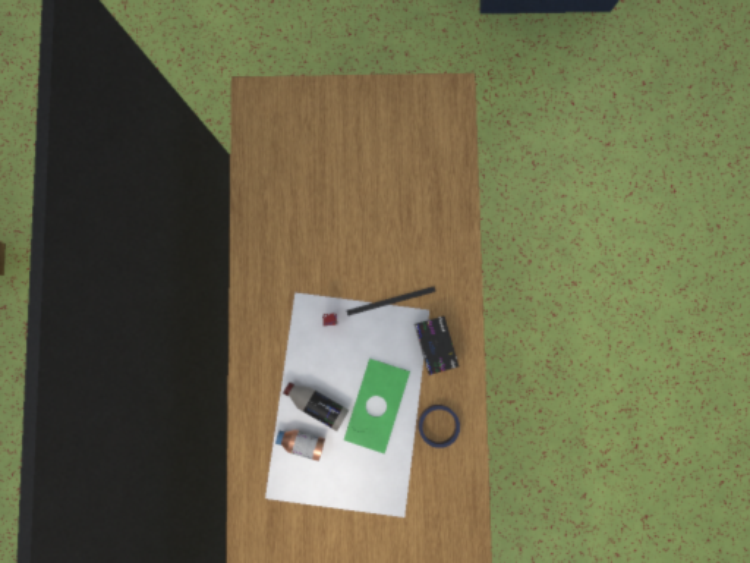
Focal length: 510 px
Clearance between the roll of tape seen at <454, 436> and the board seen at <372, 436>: 2 inches
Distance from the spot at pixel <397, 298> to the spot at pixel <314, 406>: 12 inches
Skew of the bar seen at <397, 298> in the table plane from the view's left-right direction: 15 deg
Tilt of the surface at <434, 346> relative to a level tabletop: 0 deg
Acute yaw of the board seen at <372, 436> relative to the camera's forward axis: 18 deg
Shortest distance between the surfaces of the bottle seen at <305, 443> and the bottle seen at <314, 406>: 1 inch
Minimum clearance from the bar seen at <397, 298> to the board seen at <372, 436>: 4 inches
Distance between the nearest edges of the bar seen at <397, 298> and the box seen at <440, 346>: 2 inches
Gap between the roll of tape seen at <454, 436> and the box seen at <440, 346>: 3 inches
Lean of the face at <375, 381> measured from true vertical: 90 deg
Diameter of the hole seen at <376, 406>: 2 inches
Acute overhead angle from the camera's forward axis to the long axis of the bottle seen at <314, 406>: 60 deg
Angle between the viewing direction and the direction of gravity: 5 deg
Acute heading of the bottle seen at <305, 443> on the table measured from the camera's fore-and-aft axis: 74 deg
